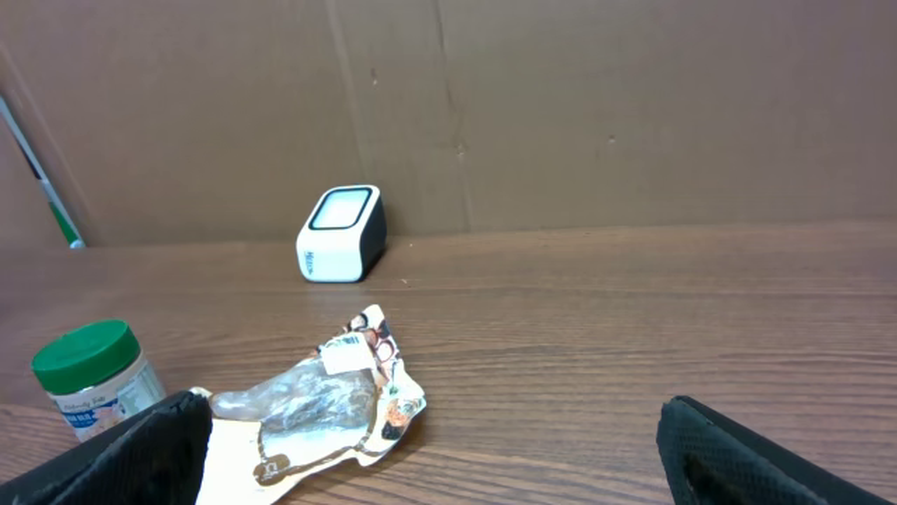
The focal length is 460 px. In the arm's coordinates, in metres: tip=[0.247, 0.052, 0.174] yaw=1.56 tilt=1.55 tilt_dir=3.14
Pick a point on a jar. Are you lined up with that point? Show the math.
Jar: at (91, 366)
Spot straight below the gripper: below the image
Error right in the image ≈ -0.287 m
Error up in the image ≈ 0.194 m
Image right, in the arm's axes = (cos(yaw), sin(yaw)) = (cos(1.56), sin(1.56)) = (0.011, 1.000)
Image up, in the arm's axes = (-sin(yaw), cos(yaw)) = (-1.000, 0.011)
Move = error right × image right + error up × image up = -0.287 × (0.011, 1.000) + 0.194 × (-1.000, 0.011) = (-0.197, -0.285) m
Goal = tip + move = (0.247, 0.052) + (-0.197, -0.285) = (0.050, -0.233) m
Length of the move = √((-0.197)² + (-0.285)²) = 0.346 m
Lined up (within 0.02 m)? 0.346 ≥ 0.02, so no
